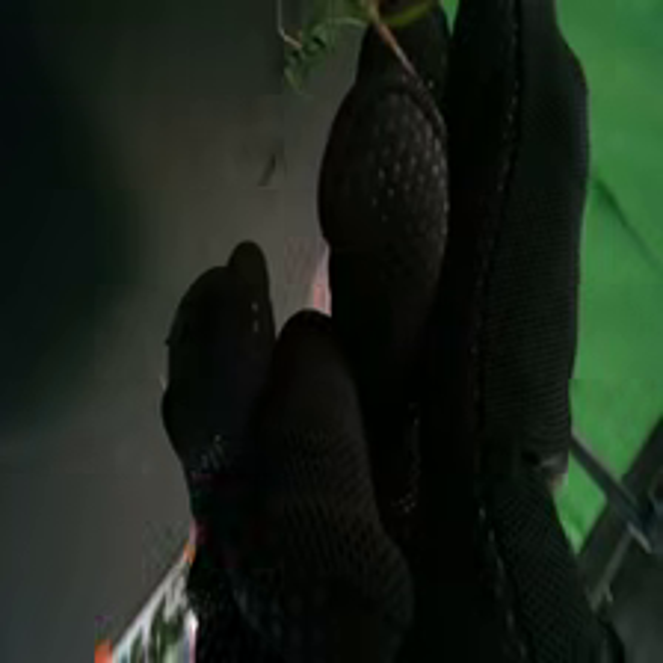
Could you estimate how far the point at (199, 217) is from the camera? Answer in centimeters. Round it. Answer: 14
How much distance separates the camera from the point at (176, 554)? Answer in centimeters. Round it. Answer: 22
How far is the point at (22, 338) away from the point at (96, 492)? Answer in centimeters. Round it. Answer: 6
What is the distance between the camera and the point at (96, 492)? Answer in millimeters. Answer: 144
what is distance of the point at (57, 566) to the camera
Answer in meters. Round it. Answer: 0.14
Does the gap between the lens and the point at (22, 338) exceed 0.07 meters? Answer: yes
